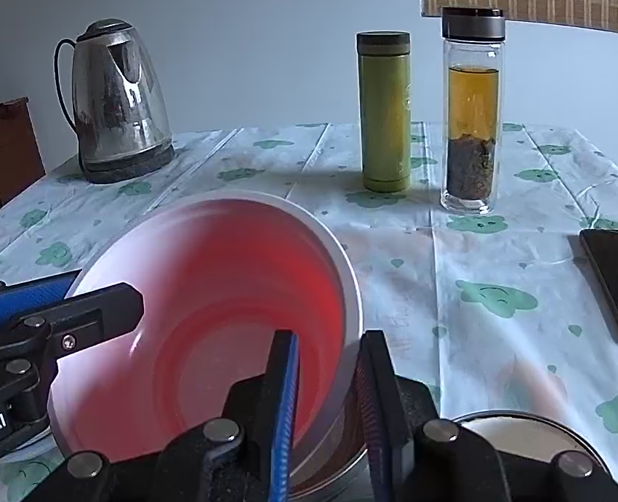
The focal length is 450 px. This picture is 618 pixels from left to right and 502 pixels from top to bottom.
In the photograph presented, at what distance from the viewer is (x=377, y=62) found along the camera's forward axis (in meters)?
0.449

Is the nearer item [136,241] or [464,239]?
[136,241]

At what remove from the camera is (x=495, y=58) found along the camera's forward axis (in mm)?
378

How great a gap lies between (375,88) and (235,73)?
59.31 inches

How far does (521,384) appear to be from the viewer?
0.849 feet

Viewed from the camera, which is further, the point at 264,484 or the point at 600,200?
the point at 600,200

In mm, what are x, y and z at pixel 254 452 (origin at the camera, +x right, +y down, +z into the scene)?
(-10, 37, 77)

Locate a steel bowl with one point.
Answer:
(341, 463)

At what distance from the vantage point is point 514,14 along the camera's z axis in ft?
4.824

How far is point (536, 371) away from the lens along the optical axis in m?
0.265

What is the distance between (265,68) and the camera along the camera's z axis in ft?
5.779

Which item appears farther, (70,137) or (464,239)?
(70,137)

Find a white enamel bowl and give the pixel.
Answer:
(508, 441)

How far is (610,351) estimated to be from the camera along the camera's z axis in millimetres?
269

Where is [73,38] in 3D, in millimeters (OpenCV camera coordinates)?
(-1201, -1049, 1834)

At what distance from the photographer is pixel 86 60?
1.881 feet

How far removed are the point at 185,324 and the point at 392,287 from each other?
22.3cm

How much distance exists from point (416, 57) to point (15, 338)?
1.794 meters

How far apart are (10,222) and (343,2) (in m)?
1.485
